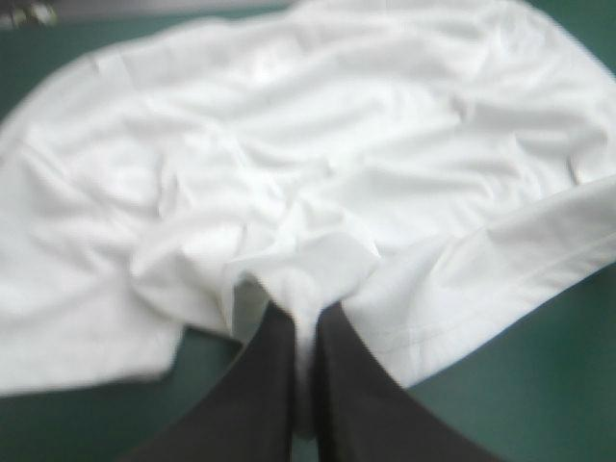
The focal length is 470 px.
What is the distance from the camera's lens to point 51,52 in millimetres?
391

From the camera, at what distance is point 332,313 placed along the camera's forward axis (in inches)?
4.17

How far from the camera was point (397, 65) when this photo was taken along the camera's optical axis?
0.369 metres

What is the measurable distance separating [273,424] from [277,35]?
353mm

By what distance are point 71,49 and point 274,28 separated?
17.0 cm

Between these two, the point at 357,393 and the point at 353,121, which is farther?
the point at 353,121

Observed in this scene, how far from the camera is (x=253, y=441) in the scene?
0.204ft

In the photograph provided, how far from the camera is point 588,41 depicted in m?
0.496

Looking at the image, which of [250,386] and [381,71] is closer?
[250,386]

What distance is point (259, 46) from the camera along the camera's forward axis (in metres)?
0.374

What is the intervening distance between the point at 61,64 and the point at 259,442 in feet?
1.312

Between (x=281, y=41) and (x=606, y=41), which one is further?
(x=606, y=41)

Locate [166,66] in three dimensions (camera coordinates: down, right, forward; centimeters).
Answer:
(-10.4, -10.2, 35.2)

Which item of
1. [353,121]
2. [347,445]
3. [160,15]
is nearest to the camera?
[347,445]

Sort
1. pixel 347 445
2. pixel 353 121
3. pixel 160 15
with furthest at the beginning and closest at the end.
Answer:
pixel 160 15 → pixel 353 121 → pixel 347 445

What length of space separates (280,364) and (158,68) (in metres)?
0.313

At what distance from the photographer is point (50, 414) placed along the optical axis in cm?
24.4

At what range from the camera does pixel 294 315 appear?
0.104m

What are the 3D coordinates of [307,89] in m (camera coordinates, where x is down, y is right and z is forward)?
(-0.088, 0.003, 0.352)

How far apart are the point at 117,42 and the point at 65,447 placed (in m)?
0.311

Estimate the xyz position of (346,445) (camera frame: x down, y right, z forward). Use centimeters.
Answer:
(3.1, 0.5, 6.2)

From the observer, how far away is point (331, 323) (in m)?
0.100

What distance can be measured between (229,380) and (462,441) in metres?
0.037
